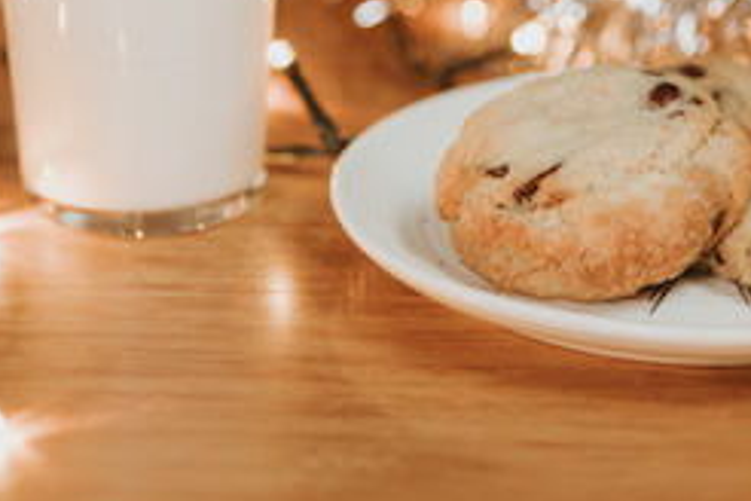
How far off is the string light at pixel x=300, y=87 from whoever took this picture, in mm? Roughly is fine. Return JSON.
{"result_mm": 589}
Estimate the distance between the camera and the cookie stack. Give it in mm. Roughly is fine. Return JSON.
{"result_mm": 465}
